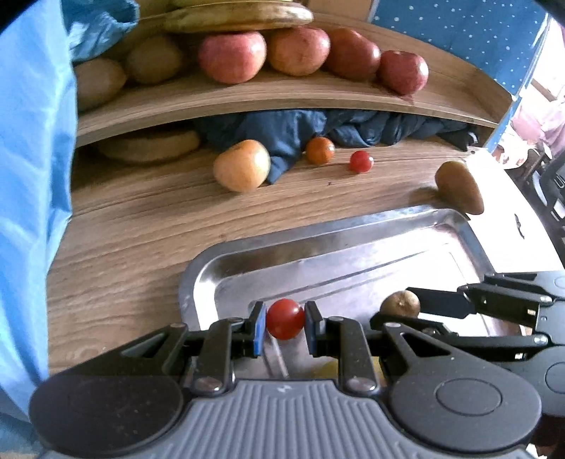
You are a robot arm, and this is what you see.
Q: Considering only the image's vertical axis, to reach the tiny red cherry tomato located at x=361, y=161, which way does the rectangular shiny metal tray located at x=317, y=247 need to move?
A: up
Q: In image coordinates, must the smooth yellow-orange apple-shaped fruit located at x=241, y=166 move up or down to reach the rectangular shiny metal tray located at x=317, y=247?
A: down
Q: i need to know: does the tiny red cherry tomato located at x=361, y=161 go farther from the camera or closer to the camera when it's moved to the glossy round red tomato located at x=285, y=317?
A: closer
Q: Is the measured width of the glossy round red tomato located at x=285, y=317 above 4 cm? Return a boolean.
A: false
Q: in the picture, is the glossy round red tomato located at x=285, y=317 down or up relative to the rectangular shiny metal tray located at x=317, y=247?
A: down
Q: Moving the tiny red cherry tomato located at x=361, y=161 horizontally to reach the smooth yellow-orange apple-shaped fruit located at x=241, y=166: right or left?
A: left
